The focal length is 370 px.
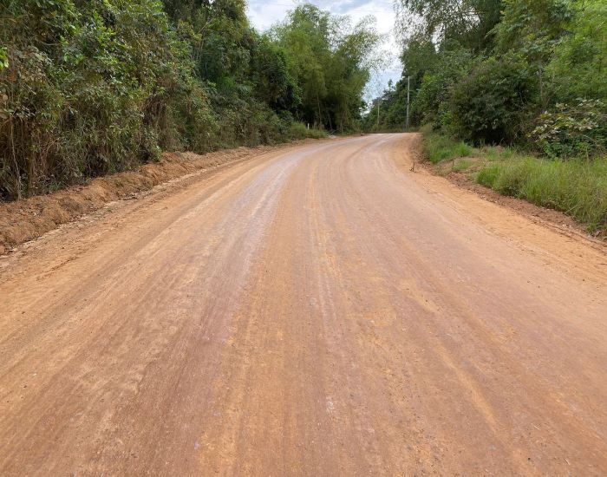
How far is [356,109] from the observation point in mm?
42062

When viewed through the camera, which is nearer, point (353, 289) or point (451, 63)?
point (353, 289)

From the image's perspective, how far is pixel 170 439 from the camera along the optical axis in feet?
6.05

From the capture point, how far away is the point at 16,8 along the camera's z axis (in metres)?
5.61

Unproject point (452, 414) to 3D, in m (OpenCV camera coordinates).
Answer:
(0.80, 0.95, 2.02)

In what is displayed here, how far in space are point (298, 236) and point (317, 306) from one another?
1.78 metres

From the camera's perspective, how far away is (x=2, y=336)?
8.82ft

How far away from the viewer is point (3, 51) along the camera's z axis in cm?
430

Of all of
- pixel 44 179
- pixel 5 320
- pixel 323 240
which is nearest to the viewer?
pixel 5 320

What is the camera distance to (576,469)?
1.72 metres

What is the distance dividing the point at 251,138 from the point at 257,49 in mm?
5988

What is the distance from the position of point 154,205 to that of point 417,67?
20.9 metres

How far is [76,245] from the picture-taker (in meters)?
4.56

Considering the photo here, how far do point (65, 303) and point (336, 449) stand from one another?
2569 mm

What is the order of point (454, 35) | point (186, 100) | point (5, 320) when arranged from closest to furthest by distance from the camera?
point (5, 320) → point (186, 100) → point (454, 35)

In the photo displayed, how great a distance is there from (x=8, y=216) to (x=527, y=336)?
604cm

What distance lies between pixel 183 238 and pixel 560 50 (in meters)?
11.4

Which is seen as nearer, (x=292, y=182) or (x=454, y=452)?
(x=454, y=452)

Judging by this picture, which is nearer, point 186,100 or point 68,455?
point 68,455

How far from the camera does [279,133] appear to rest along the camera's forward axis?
885 inches

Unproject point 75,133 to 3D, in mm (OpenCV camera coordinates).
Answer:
(-3919, -1814, 6453)

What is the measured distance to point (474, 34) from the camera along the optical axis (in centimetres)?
2095

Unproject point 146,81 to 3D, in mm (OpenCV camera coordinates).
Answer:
(-3871, -3850, 9219)
